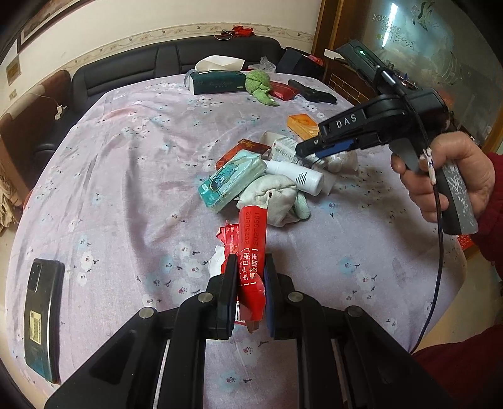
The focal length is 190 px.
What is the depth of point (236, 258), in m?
0.11
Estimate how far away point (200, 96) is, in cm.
40.8
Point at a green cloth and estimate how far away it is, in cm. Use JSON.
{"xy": [257, 83], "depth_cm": 42.0}
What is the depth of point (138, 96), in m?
0.42
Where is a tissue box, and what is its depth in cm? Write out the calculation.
Pixel: (224, 185)
Edges: (204, 202), (260, 155)
Apparent size = √((260 - 204)² + (202 - 155)²) = 73 px
True size ≈ 7.7 cm
Depth = focal length × true size / apparent size = 190 × 7.7 / 73 = 20.0 cm
